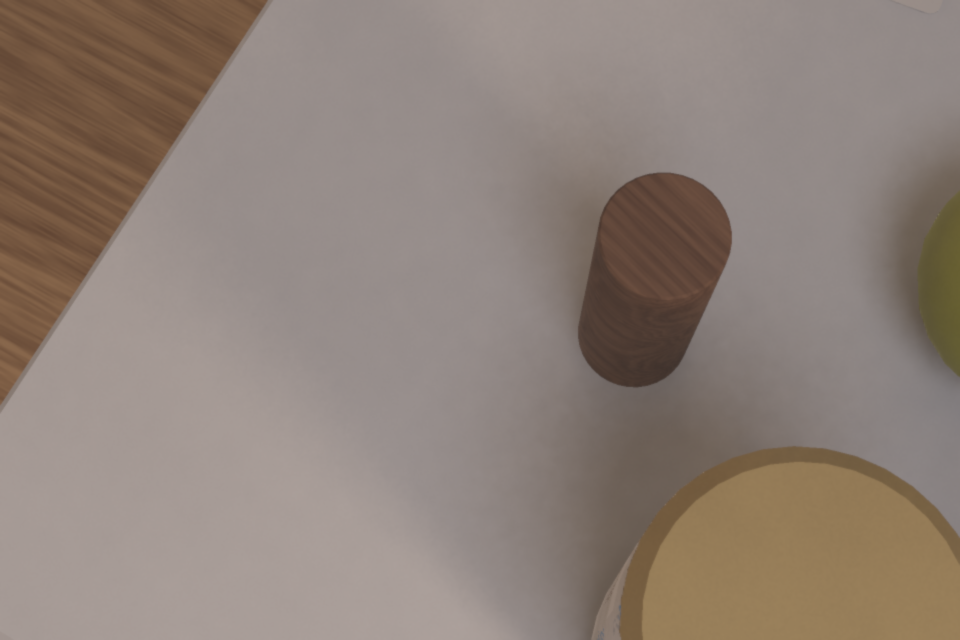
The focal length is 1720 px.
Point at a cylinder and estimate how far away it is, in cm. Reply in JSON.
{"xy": [651, 277], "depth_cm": 38.3}
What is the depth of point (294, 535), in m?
0.456
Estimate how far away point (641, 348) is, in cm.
42.5
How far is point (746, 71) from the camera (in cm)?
49.0
